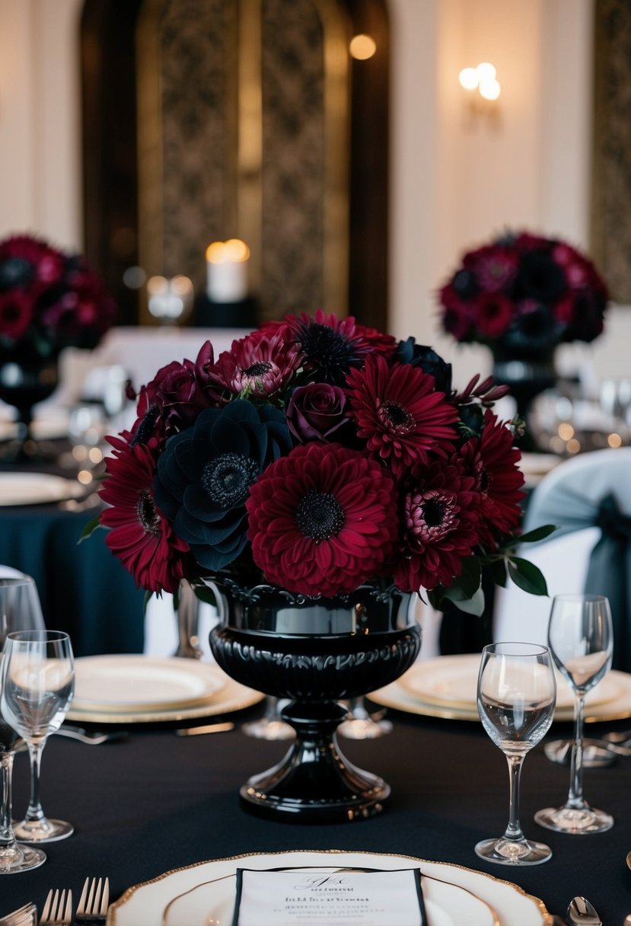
In this picture, how far from the camera is the burgundy flower bouquet @ column 316, row 470?
161 cm
The crystal goblet @ column 514, row 732 closer than 400 cm to the lens? Yes or no?
yes
The charger plate @ column 154, row 690 — depth?
201 cm
